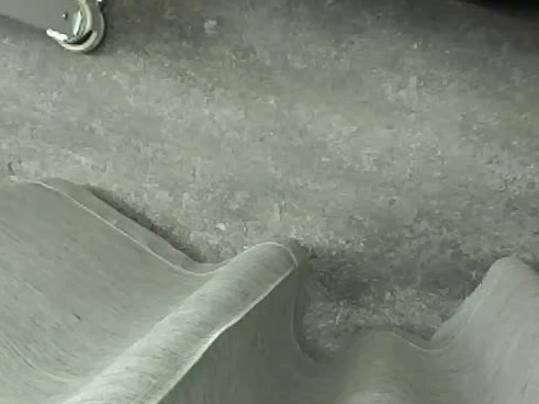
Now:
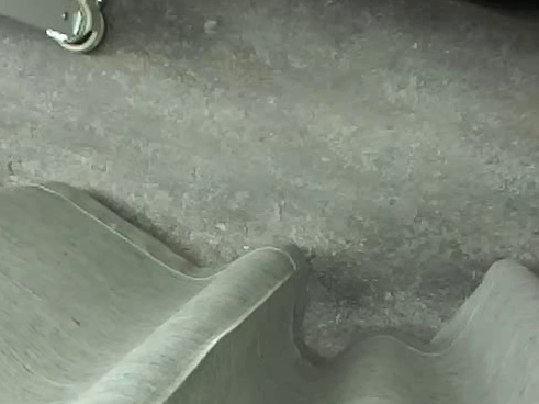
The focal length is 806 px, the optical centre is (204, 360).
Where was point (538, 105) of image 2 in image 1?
[538, 105]
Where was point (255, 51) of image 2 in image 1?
[255, 51]
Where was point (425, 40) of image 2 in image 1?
[425, 39]
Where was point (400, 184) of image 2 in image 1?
[400, 184]
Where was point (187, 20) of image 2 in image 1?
[186, 20]
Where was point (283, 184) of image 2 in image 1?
[283, 184]
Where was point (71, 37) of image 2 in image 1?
[71, 37]
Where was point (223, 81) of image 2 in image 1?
[223, 81]
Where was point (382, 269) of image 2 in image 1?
[382, 269]
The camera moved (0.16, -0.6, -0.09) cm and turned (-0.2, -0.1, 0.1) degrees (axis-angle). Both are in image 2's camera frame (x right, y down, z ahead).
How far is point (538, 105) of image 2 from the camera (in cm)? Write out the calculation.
Match in image 1: (538, 105)
Lens distortion: small
Corrected for the turn = (538, 105) rotated by (0.2, 0.1, -0.1) degrees = (540, 101)
Shift in y = 101 - 105 = -4 px, too small to triangulate
Estimated depth ~ 132.4 cm
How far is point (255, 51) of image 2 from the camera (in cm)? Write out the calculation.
Match in image 1: (255, 51)
Lens distortion: small
Corrected for the turn = (255, 51) rotated by (0.2, 0.1, -0.1) degrees = (256, 48)
Shift in y = 48 - 51 = -3 px, too small to triangulate
Estimated depth ~ 143.0 cm
